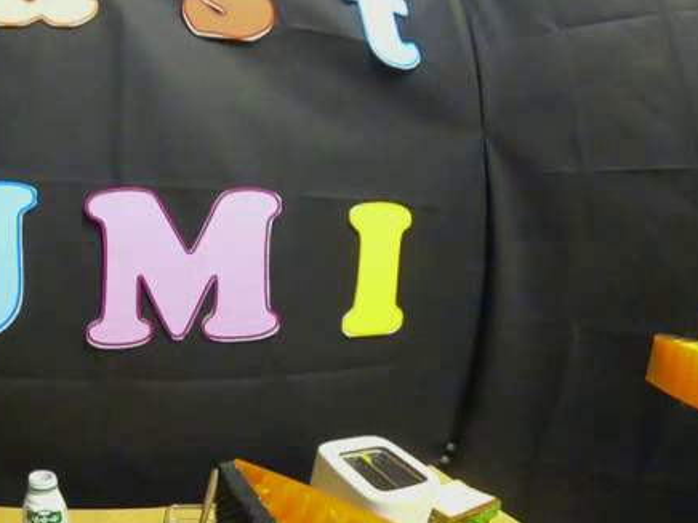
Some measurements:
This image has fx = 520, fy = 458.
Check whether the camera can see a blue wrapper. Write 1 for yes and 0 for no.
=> 0
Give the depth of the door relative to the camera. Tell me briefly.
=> This photo doesn't show any door.
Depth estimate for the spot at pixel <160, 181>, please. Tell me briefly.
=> Estimated at 85.2 cm.
